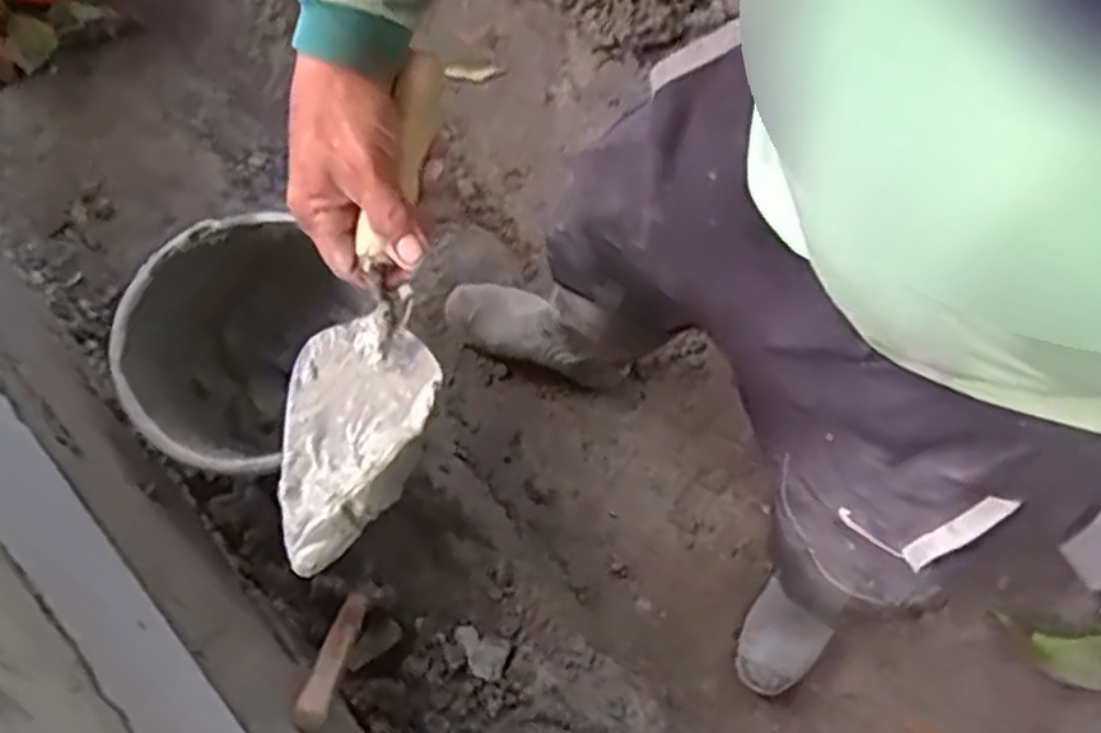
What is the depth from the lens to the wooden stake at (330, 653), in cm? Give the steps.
Edges: (357, 592), (302, 730)
Actual size across the view ≈ 16.0 cm
Apparent size = √((357 - 302)² + (730 - 592)²) = 149 px
Focal length ≈ 910 px
Distance from the camera = focal length · actual size / apparent size = 910 · 16.0 / 149 = 97.7 cm
